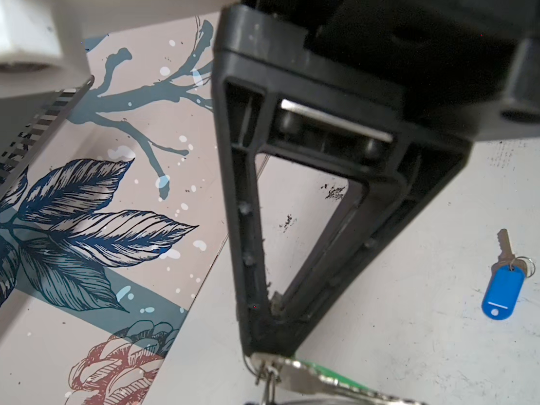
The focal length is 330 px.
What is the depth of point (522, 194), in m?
0.32
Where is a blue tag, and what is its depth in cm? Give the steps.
Position in the image: (501, 296)
Edges: (493, 319), (513, 266)
Size in the image = √((513 − 493)² + (319 − 266)²) = 57 px
True size ≈ 4.8 cm
Depth = focal length × true size ÷ size in the image = 330 × 4.8 ÷ 57 = 27.8 cm
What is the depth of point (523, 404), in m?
0.24
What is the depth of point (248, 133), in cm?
7.5
